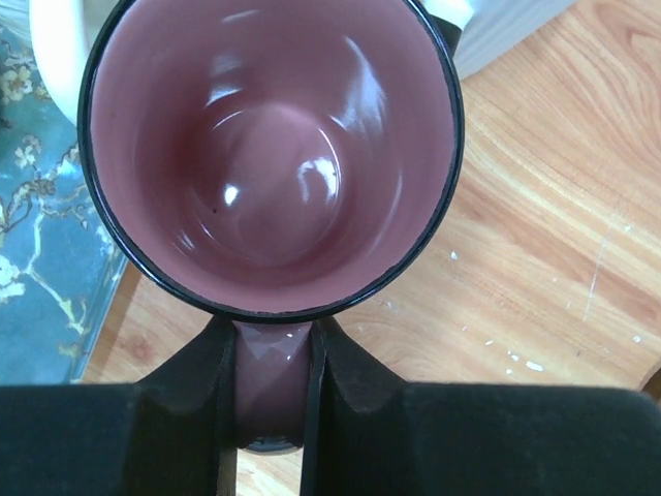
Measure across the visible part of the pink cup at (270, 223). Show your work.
Actual span ≈ 7.3 cm
Opposite edges: (106, 223), (438, 223)
Span in pixels = 438 - 106 = 332 px
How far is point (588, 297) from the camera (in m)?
0.222
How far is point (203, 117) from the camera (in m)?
0.127
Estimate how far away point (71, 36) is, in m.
0.133
